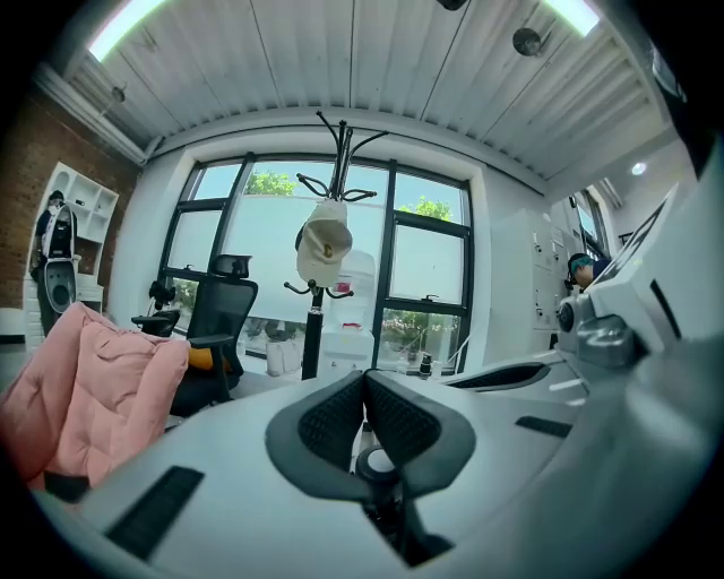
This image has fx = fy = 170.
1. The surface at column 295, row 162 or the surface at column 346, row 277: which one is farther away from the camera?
surface at column 295, row 162
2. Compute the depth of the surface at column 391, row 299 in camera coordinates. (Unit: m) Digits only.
1.50
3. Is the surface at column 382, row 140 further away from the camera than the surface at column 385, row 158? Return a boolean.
False
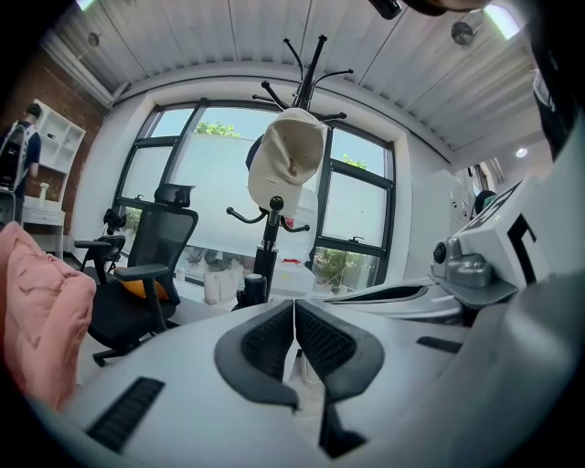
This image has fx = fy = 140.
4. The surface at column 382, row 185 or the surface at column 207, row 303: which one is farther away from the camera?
surface at column 382, row 185
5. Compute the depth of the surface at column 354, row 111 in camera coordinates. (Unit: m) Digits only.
1.20
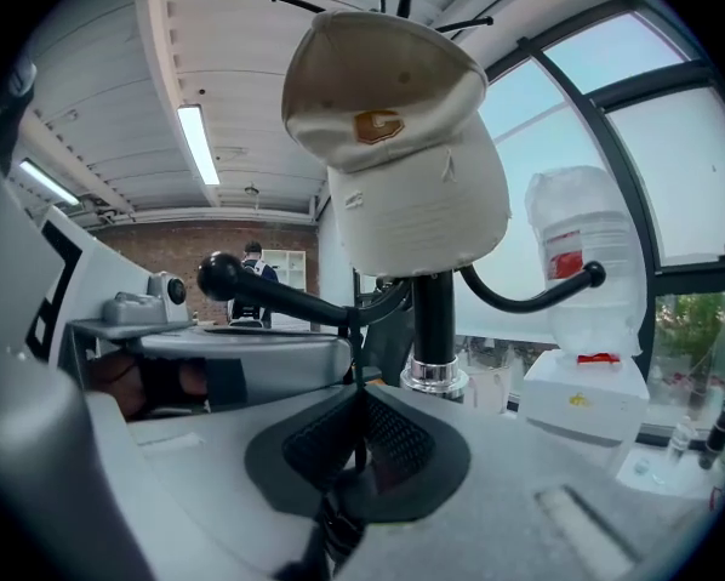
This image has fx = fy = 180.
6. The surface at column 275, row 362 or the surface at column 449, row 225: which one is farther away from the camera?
surface at column 449, row 225
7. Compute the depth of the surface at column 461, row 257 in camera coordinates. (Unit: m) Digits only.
0.09
